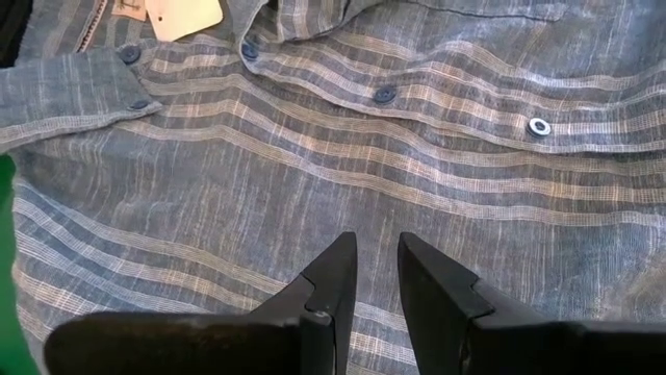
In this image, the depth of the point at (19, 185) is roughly 19.2 centimeters.
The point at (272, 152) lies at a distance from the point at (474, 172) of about 12.0 centimeters.
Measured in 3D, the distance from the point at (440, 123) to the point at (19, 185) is 24.8 centimeters.
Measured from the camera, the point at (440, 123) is 20.0 centimeters away.
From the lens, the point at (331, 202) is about 20.0 centimeters away.
